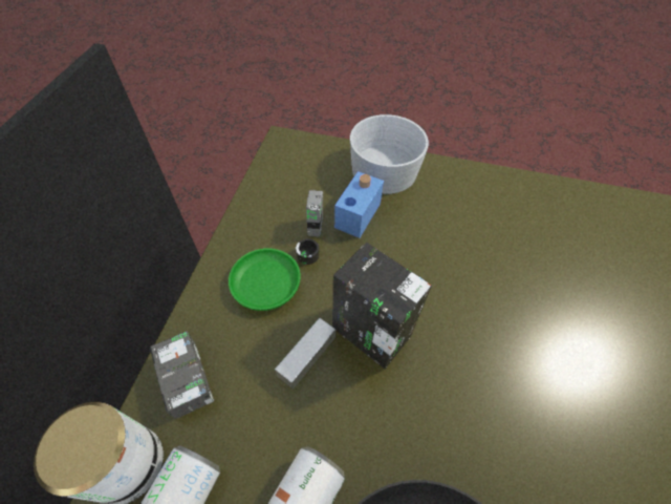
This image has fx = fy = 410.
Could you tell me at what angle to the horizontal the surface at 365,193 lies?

around 1°

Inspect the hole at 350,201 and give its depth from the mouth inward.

around 15 mm

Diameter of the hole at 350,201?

around 18 mm

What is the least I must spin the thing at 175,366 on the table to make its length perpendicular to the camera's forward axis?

around 63°

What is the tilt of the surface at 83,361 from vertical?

around 0°

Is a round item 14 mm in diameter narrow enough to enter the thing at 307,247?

yes

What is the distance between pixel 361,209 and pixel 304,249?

around 101 mm

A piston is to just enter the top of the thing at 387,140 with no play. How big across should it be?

around 117 mm

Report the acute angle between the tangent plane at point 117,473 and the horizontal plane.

around 90°

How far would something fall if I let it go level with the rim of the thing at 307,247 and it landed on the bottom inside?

around 14 mm

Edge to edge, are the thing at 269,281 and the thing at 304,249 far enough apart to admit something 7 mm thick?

yes

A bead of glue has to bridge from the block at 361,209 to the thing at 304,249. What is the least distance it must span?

around 49 mm

